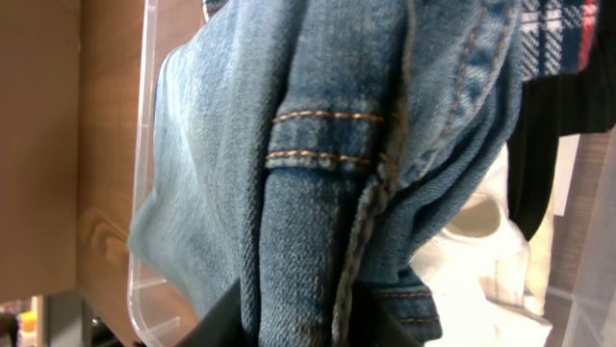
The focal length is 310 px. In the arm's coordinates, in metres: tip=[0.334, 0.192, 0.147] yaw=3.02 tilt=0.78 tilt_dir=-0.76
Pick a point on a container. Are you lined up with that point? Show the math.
Container: pixel (164, 318)
Where the gripper would land if it went straight down: (445, 223)
Gap right in the picture ≈ -0.163 m
Gap up in the picture ≈ -0.071 m
Picture right, in the arm's axes = (cos(yaw), sin(yaw)) = (cos(3.02), sin(3.02)) = (-0.993, 0.121)
Picture up, in the arm's axes = (-sin(yaw), cos(yaw)) = (-0.121, -0.993)
Move = gap right × picture right + gap up × picture up = -0.163 × (-0.993, 0.121) + (-0.071) × (-0.121, -0.993) = (0.170, 0.051) m
Goal = tip + move = (0.334, 0.192) + (0.170, 0.051) = (0.504, 0.243) m
Length of the move = √(0.170² + 0.051²) = 0.177 m
Lined up (within 0.02 m)? 0.177 ≥ 0.02, so no
